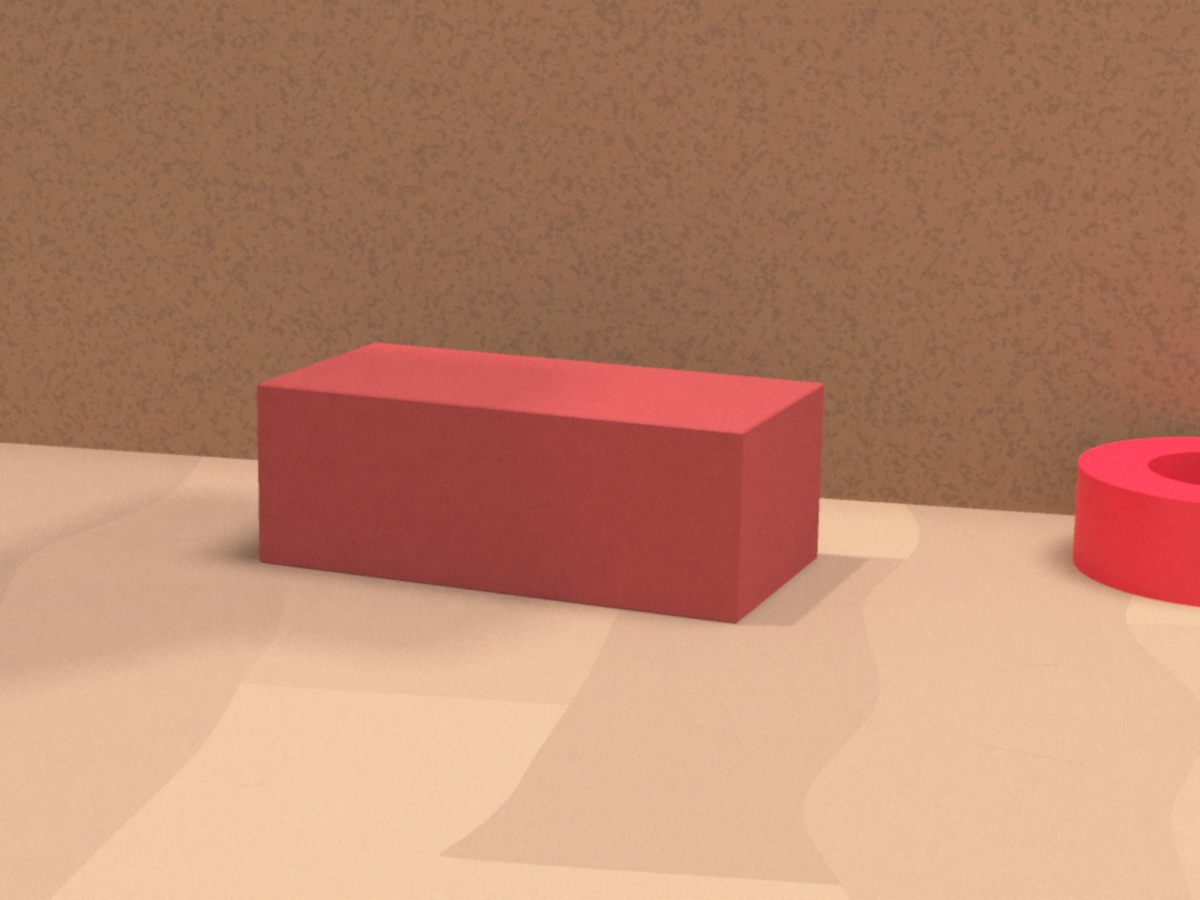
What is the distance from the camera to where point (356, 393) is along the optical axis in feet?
1.461

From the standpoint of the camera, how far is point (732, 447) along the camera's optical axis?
16.55 inches

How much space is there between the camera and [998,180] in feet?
1.624

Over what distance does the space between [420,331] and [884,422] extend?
100mm

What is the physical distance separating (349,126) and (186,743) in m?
0.193

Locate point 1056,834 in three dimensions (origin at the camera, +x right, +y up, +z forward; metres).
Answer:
(0.061, -0.052, 0.334)

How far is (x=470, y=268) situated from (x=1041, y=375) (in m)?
0.120

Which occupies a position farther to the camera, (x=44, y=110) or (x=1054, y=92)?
(x=44, y=110)

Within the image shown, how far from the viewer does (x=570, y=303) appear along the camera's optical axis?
519 mm

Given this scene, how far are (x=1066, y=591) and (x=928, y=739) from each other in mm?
89

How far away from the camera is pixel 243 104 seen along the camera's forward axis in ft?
1.723

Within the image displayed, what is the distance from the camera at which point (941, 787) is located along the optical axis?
1.151 feet

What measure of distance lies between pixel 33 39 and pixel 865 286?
0.608ft

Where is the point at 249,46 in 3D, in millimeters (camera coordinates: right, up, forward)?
(-74, 85, 522)

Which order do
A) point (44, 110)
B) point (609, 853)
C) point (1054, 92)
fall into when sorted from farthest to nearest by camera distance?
point (44, 110) → point (1054, 92) → point (609, 853)

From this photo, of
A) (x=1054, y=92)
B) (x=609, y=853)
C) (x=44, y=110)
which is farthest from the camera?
(x=44, y=110)

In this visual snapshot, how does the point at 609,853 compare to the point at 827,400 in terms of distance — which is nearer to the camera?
the point at 609,853

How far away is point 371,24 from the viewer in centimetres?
51.6

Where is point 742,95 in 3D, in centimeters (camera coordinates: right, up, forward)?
(2.9, 7.2, 50.2)

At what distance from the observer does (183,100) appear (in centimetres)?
52.8

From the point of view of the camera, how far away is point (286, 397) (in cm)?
45.1

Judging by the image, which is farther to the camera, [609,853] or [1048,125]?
[1048,125]
